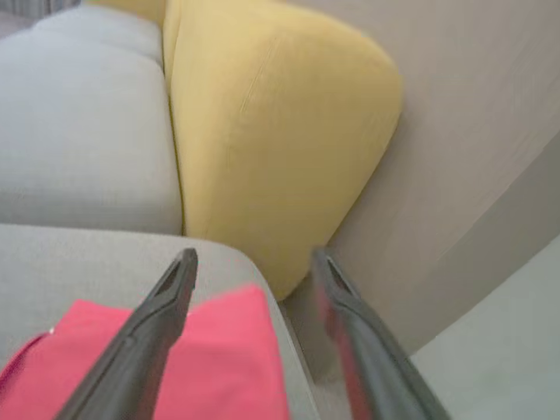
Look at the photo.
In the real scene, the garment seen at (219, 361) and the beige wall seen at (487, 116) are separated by 17.7 inches, point to point.
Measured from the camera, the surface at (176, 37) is 49.5 inches away.
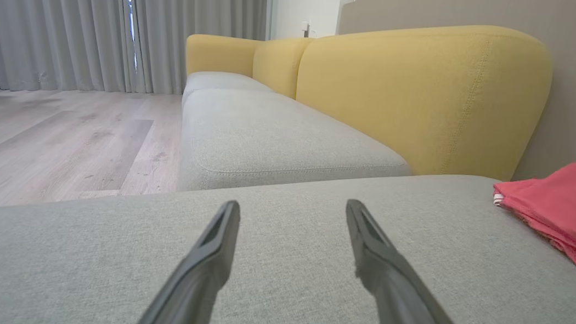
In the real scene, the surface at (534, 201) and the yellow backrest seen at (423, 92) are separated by 17.5 inches, point to point.
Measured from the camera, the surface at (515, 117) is 25.1 inches away.
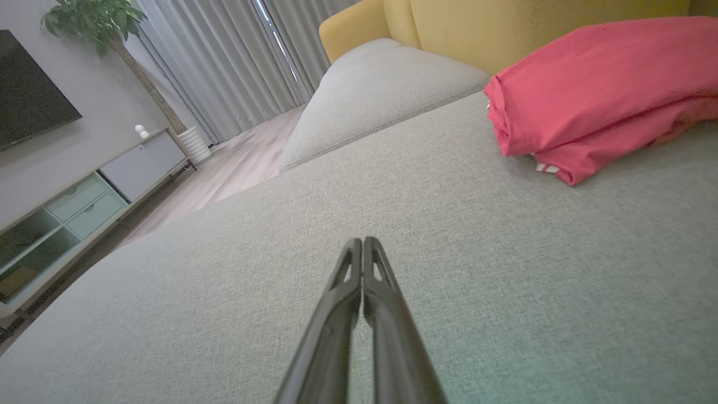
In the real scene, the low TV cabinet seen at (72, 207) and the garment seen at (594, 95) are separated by 98.8 inches, point to point.
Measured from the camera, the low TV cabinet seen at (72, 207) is 66.7 inches away.
